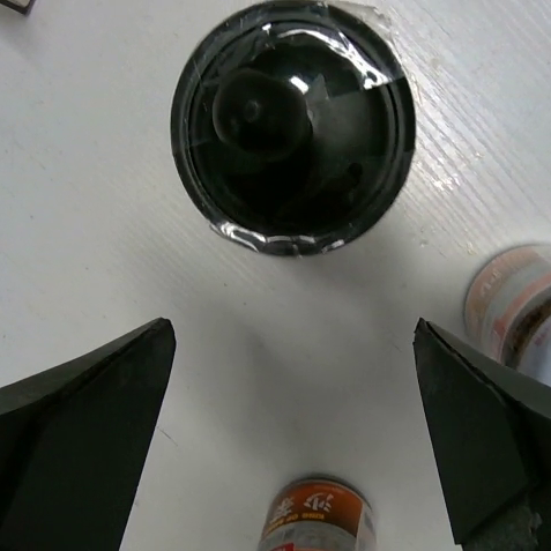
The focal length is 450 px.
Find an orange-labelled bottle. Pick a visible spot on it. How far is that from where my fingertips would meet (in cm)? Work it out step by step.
Where the fingertips would meet: pixel (293, 331), depth ≈ 14.9 cm
Orange-labelled bottle: pixel (318, 519), depth ≈ 21.9 cm
Ahead = object depth − fingertip depth = 21.9 − 14.9 = 7.0 cm
Right of the fingertips ≈ 0.9 cm
Down from the fingertips ≈ 10.0 cm
Total distance = √(ahead² + right² + down²) = √(7.0² + 0.9² + 10.0²) = 12.2 cm
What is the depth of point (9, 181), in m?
0.237
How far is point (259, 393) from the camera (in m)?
0.247
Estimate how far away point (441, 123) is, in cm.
20.7
